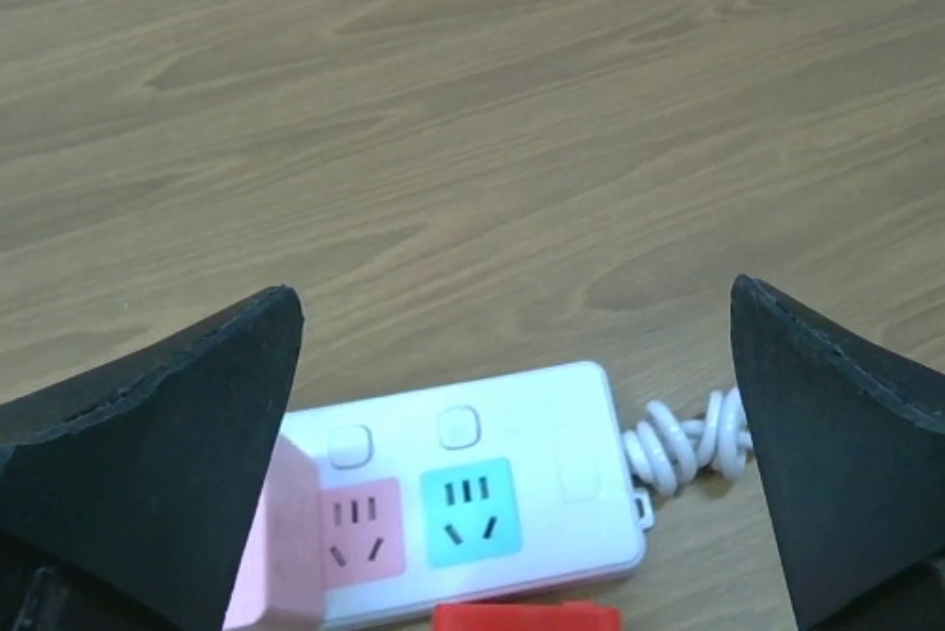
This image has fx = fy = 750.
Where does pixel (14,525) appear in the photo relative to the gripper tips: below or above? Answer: In the photo, pixel (14,525) is below the gripper tips.
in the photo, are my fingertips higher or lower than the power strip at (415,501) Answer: The fingertips are higher in the photo.
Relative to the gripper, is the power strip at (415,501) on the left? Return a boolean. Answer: true
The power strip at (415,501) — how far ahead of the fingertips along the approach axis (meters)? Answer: I'd say 0.012 meters.
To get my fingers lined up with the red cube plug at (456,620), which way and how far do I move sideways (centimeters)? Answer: About 2.0 centimeters left.
